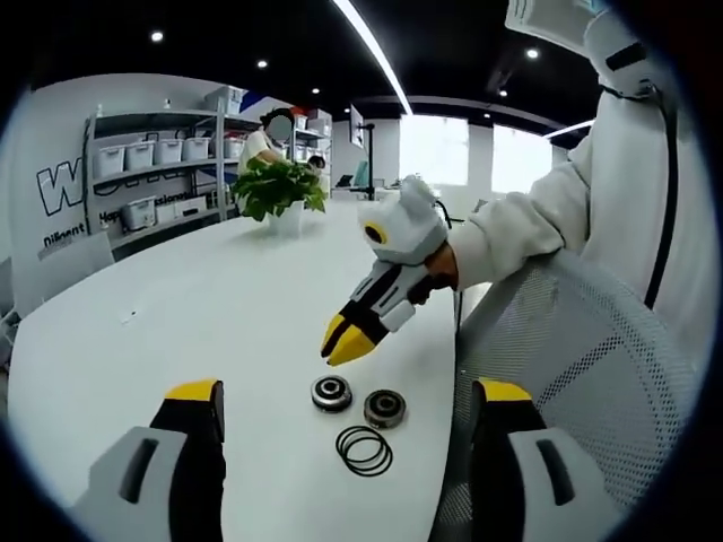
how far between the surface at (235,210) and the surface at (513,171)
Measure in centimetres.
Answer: I get 532 cm.
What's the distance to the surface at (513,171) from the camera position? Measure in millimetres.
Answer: I'd say 4088 mm.
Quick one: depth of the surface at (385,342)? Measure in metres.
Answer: Roughly 0.34 m.
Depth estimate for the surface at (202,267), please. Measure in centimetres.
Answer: Its depth is about 60 cm.
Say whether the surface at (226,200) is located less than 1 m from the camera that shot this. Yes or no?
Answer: no
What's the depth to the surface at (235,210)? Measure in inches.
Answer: That's 94 in.
